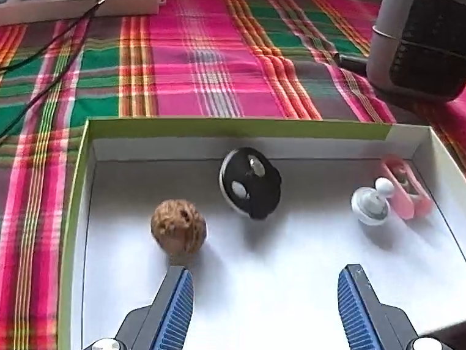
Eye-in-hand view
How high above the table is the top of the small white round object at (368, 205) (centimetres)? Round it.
2 centimeters

